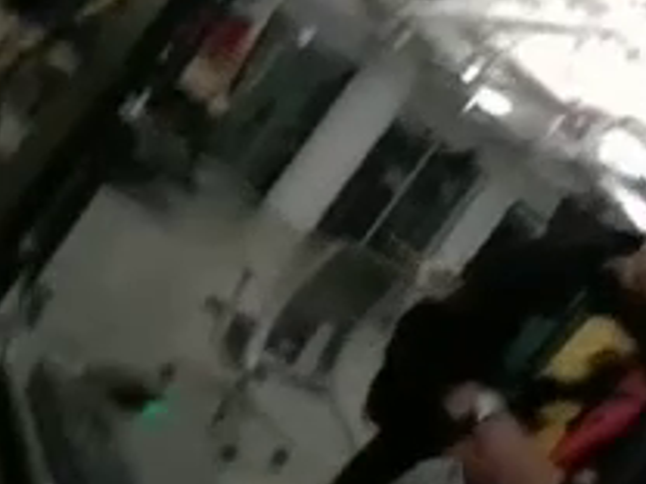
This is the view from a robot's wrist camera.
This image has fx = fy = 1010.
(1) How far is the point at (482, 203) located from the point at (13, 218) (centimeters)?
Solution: 393.8 centimeters
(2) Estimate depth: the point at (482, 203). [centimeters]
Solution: 470.6 centimeters
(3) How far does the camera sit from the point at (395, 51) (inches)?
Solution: 188.1 inches
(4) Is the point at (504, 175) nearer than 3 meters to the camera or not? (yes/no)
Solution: no
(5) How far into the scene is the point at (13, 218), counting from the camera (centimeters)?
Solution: 89.8 centimeters
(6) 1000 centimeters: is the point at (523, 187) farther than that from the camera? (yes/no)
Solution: no
